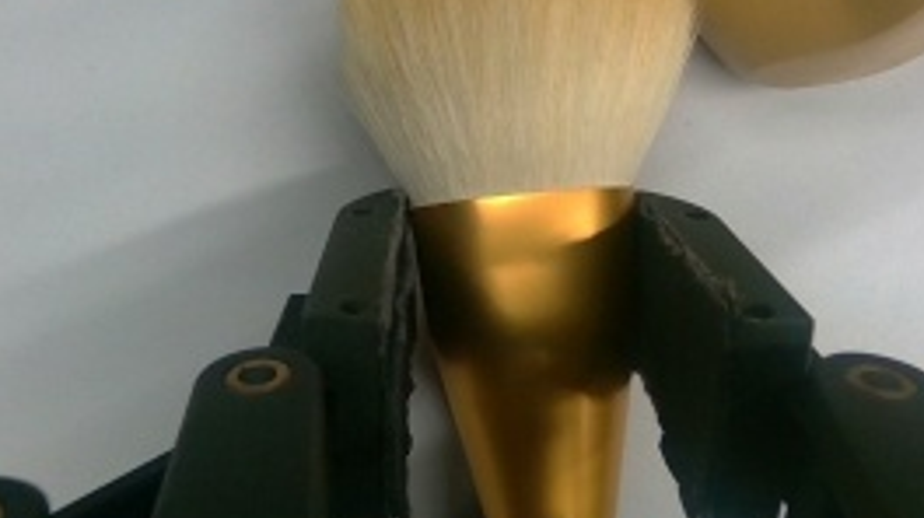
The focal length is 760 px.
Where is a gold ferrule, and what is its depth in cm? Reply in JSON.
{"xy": [523, 253], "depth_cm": 8.5}
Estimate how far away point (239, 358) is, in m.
0.070
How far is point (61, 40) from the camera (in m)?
0.122
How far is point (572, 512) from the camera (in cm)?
8.8
